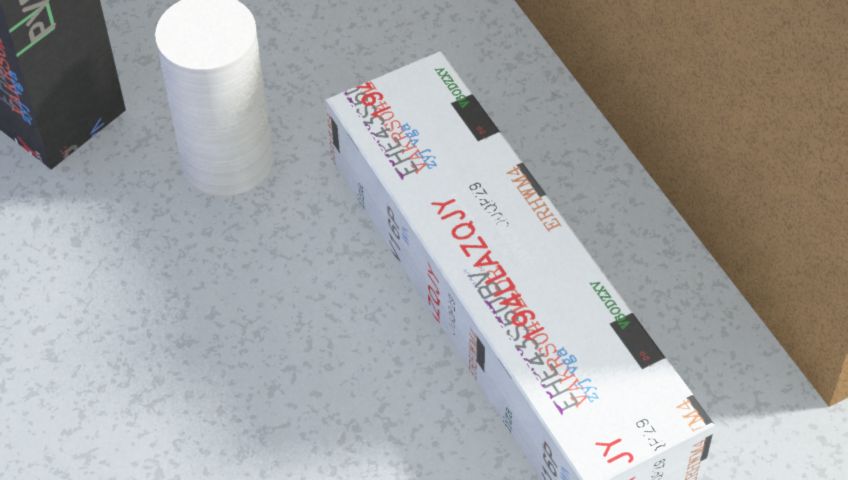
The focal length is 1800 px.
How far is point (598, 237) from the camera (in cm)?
64.9
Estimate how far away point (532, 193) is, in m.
0.616
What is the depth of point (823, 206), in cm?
55.4
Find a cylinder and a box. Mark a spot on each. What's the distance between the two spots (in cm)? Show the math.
Cylinder: at (216, 94), depth ≈ 61.6 cm
Box: at (513, 283), depth ≈ 59.5 cm
Gap across the image ≈ 11.9 cm
Depth gap = 61.6 - 59.5 = 2.1 cm
Distance = √(gap across the image² + depth gap²) = √(11.9² + 2.1²) = 12.1 cm
